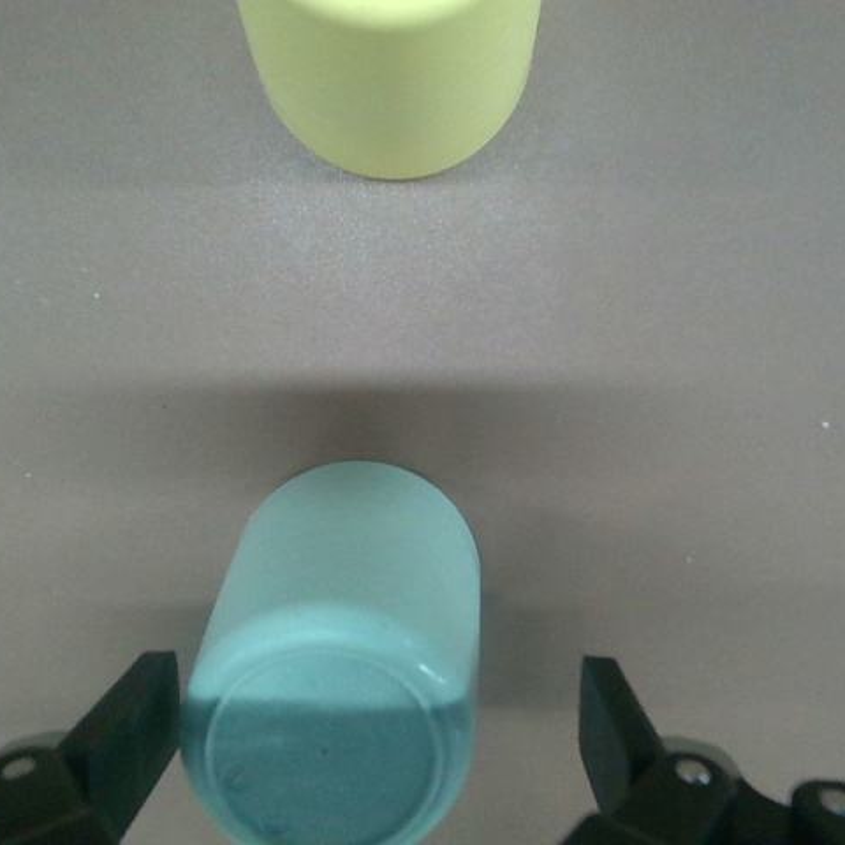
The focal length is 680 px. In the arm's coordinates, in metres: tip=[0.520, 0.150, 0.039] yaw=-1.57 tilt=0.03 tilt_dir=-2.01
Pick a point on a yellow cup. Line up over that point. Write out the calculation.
Yellow cup: pixel (395, 88)
Going straight down, the gripper lands at: (387, 673)
Offset right in the picture ≈ 0.004 m
Offset up in the picture ≈ 0.127 m
Picture right, in the arm's axes = (cos(yaw), sin(yaw)) = (cos(-1.57), sin(-1.57)) = (0.001, -1.000)
Picture up, in the arm's axes = (-sin(yaw), cos(yaw)) = (1.000, 0.001)
Move = offset right · picture right + offset up · picture up = 0.004 · (0.001, -1.000) + 0.127 · (1.000, 0.001) = (0.127, -0.004) m
Goal = tip + move = (0.520, 0.150) + (0.127, -0.004) = (0.647, 0.146) m
Distance to move = √(0.127² + (-0.004)²) = 0.127 m
Lined up before moving (within 0.02 m)? 0.127 ≥ 0.02, so no
